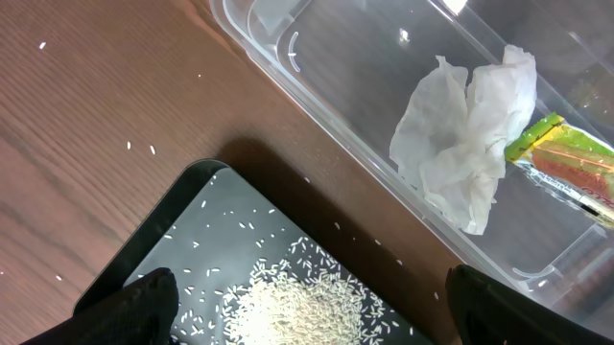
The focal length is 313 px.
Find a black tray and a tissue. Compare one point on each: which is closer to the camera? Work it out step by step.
Black tray: pixel (182, 238), depth ≈ 27.2 cm
Tissue: pixel (461, 135), depth ≈ 22.4 cm
Comparison: 22.4 < 27.2
Answer: tissue
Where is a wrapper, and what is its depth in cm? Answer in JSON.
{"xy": [566, 168], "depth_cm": 22.5}
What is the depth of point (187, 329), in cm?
28.1
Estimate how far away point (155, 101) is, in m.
0.267
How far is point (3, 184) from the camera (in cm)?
28.2
